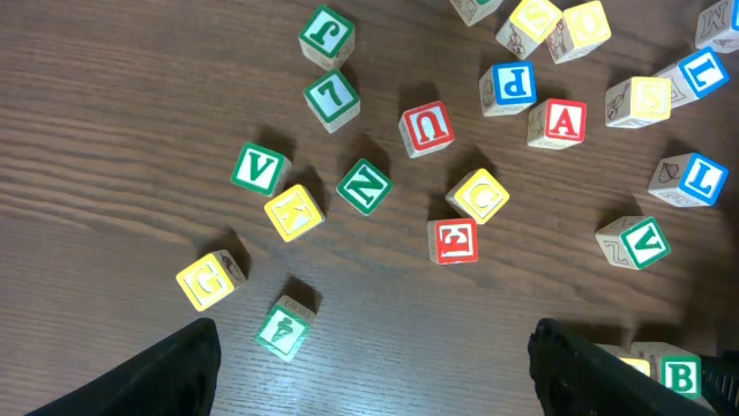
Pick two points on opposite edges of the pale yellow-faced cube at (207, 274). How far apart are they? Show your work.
Actual size ≈ 3.1 cm
Edges: (198, 260), (223, 297)
Size in the image = sqrt((223 - 198)^2 + (297 - 260)^2) = 45 px
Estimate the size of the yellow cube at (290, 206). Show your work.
Actual size ≈ 3.1 cm
Edges: (281, 193), (306, 231)
Size in the image = sqrt((306 - 281)^2 + (231 - 193)^2) = 45 px
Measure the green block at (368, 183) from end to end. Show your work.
Actual size ≈ 3.0 cm
Edges: (350, 204), (379, 171)
Size in the image = sqrt((379 - 350)^2 + (204 - 171)^2) = 44 px
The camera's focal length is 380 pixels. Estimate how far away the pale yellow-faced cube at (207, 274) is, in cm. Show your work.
Distance = focal length * actual size / size in the image = 380 * 3.1 / 45 = 26.2 cm
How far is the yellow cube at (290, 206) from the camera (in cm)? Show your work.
Distance = focal length * actual size / size in the image = 380 * 3.1 / 45 = 26.2 cm
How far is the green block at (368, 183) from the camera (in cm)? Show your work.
Distance = focal length * actual size / size in the image = 380 * 3.0 / 44 = 25.9 cm
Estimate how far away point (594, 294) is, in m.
0.296
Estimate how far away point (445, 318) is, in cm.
29.0
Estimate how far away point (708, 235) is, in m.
0.301
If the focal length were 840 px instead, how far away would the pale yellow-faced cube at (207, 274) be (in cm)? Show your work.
Distance = focal length * actual size / size in the image = 840 * 3.1 / 45 = 57.9 cm
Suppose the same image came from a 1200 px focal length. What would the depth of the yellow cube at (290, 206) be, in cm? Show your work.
Distance = focal length * actual size / size in the image = 1200 * 3.1 / 45 = 82.7 cm
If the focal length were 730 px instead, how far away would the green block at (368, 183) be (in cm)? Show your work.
Distance = focal length * actual size / size in the image = 730 * 3.0 / 44 = 49.8 cm
